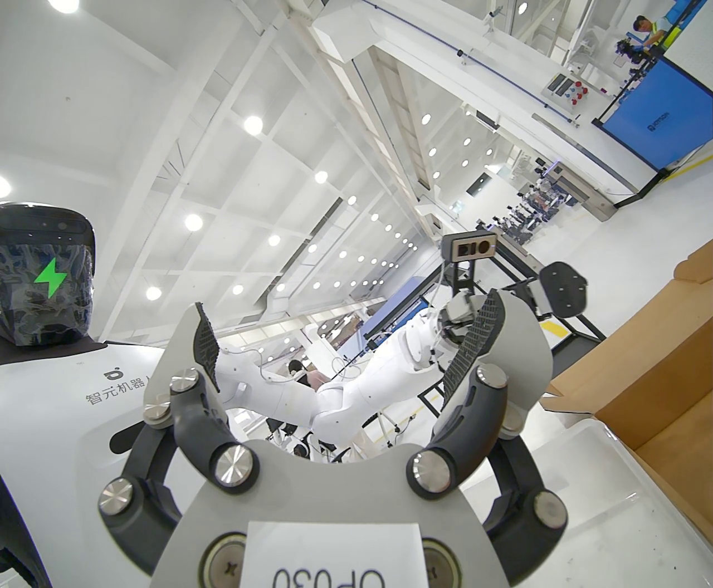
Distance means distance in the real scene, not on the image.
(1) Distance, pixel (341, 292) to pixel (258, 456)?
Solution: 6.82 metres.
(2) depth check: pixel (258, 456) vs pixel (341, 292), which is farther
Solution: Pixel (341, 292).
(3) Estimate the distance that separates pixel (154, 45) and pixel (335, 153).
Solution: 2.75 metres.
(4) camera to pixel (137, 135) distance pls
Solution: 2.72 metres.
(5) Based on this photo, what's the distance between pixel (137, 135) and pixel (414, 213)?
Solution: 5.46 metres.
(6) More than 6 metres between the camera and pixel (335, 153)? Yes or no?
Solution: No.
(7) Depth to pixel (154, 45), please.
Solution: 2.36 metres.
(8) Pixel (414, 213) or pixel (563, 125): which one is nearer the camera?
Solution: Pixel (563, 125).
